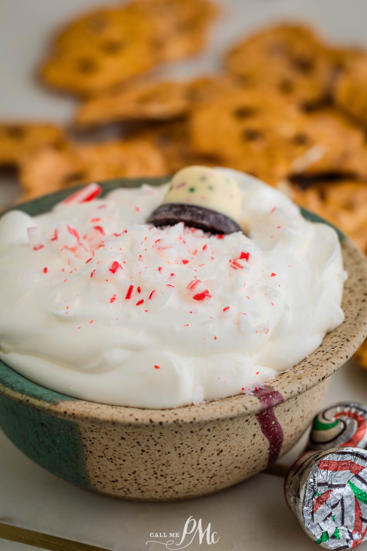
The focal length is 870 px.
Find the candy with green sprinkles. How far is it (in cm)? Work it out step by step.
Pixel: (201, 201)
Opposite edges: (163, 201), (240, 201)
Span in pixels = 240 − 163 = 77 px
True span ≈ 2.2 cm
Distance from the camera = focal length × true span / span in pixels = 870 × 2.2 / 77 = 24.9 cm
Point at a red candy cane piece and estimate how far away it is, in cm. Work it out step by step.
Pixel: (83, 194)
Opposite edges: (61, 203), (100, 188)
Span in pixels = √((100 − 61)² + (203 − 188)²) = 42 px
True span ≈ 1.4 cm
Distance from the camera = focal length × true span / span in pixels = 870 × 1.4 / 42 = 29.0 cm
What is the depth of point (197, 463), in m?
0.22
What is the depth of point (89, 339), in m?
0.22
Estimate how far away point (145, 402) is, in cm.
21.4
